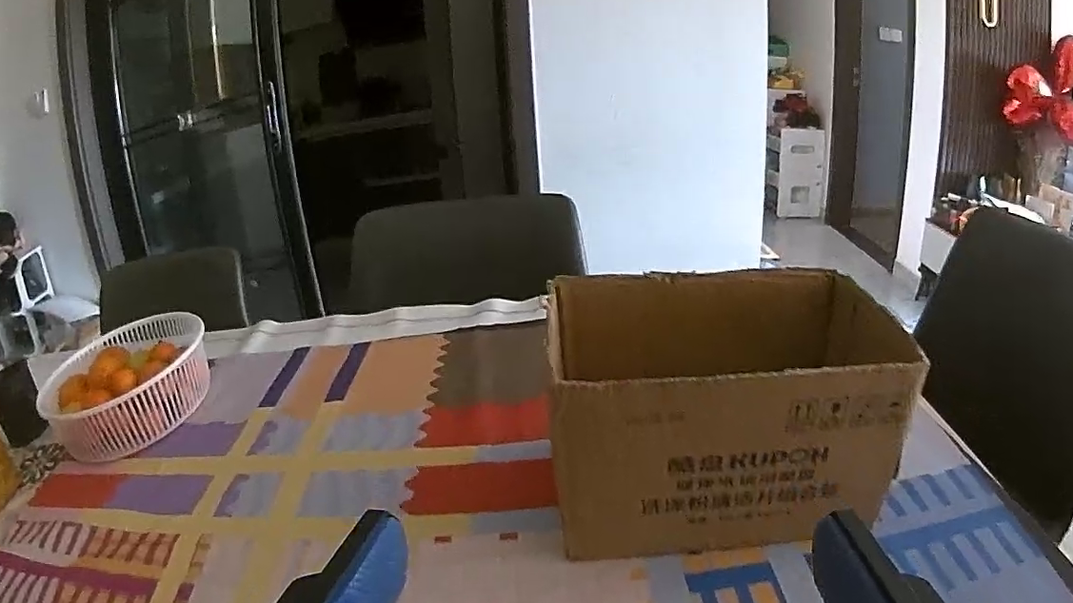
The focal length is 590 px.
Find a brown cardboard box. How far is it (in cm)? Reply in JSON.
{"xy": [729, 410], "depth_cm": 32.2}
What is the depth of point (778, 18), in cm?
365.1
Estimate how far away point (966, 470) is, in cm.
43.7
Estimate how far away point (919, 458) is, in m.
0.459
